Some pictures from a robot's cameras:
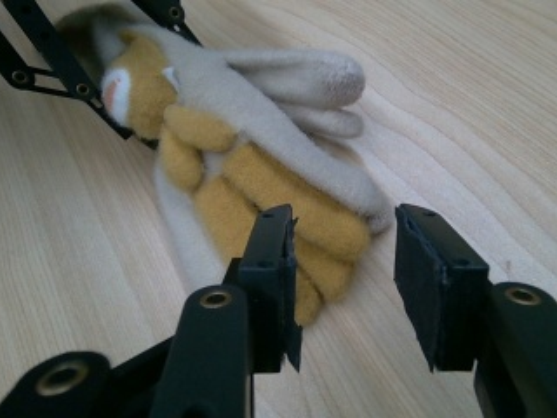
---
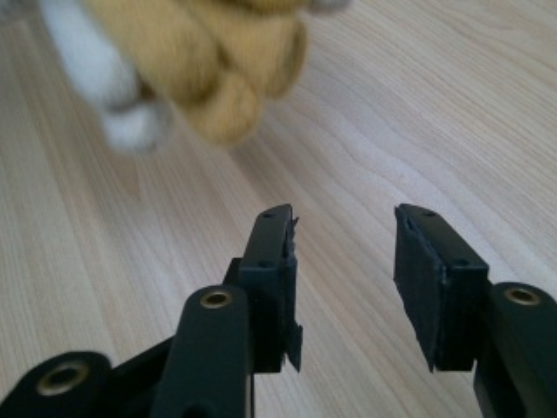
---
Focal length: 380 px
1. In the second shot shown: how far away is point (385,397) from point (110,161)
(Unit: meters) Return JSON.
{"value_m": 0.196}
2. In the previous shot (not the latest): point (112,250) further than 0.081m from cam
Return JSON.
{"value": true}
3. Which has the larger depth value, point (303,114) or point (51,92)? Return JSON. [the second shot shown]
{"value": "point (51,92)"}
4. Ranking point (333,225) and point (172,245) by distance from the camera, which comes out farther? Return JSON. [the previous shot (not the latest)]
{"value": "point (172,245)"}
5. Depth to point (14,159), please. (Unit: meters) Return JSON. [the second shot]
{"value_m": 0.254}
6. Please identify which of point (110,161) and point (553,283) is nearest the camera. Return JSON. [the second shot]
{"value": "point (553,283)"}
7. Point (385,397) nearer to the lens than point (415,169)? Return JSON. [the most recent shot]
{"value": true}
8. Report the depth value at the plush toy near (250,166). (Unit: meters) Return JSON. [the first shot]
{"value_m": 0.159}
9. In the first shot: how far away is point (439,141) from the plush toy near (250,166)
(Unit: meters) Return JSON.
{"value_m": 0.095}
